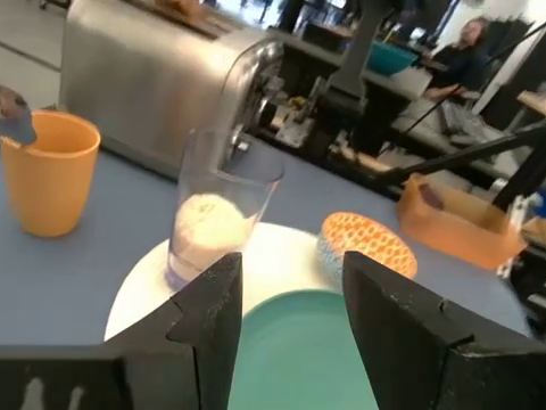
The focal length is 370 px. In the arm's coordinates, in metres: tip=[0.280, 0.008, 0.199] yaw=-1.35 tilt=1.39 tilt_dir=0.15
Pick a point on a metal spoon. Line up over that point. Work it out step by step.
Metal spoon: at (7, 108)
Where the gripper would land: below the picture
Offset right in the picture ≈ -0.175 m
Offset up in the picture ≈ 0.174 m
Picture right, in the arm's axes = (cos(yaw), sin(yaw)) = (cos(-1.35), sin(-1.35)) = (0.219, -0.976)
Picture up, in the arm's axes = (-sin(yaw), cos(yaw)) = (0.976, 0.219)
Move = offset right × picture right + offset up × picture up = -0.175 × (0.219, -0.976) + 0.174 × (0.976, 0.219) = (0.131, 0.209) m
New position = tip + move = (0.280, 0.008) + (0.131, 0.209) = (0.411, 0.217) m
Length of the move = √(0.131² + 0.209²) = 0.247 m
Already lined up (within 0.02 m)? 0.247 ≥ 0.02, so no
